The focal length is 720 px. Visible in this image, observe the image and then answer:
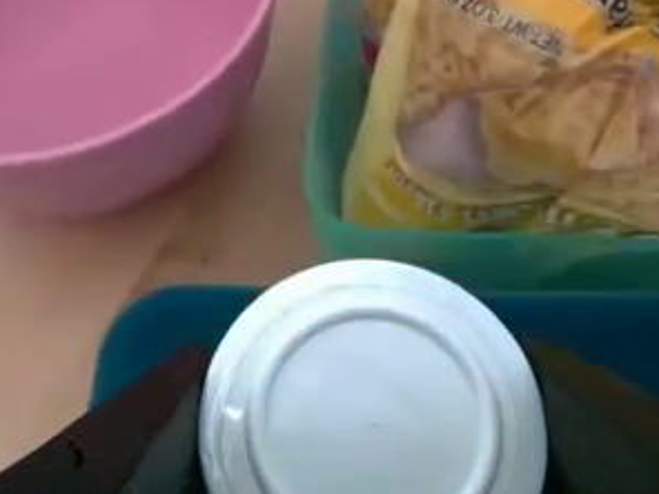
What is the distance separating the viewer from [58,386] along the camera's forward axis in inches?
9.10

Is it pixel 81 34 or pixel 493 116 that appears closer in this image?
pixel 493 116

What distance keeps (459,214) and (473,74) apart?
0.038 meters

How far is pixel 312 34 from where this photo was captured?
0.993ft

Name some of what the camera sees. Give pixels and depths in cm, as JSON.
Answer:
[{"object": "white lid", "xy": [372, 415], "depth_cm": 9.5}]

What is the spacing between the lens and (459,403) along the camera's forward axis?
0.312 feet

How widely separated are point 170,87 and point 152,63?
0.015 m

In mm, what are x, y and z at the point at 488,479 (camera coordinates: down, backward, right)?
(29, -91, 20)

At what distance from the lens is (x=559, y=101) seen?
0.161m

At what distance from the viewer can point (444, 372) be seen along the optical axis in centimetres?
9.7

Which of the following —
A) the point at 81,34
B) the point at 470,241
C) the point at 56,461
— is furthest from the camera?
the point at 81,34

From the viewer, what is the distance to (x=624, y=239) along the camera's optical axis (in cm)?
17.6

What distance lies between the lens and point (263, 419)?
9.3 centimetres

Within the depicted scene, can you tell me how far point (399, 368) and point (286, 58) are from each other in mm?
222

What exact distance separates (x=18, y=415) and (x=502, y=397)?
0.183 metres

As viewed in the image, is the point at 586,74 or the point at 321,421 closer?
the point at 321,421

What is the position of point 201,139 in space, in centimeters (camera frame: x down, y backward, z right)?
(-3.3, -22.0, -4.0)

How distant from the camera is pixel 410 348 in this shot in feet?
0.323
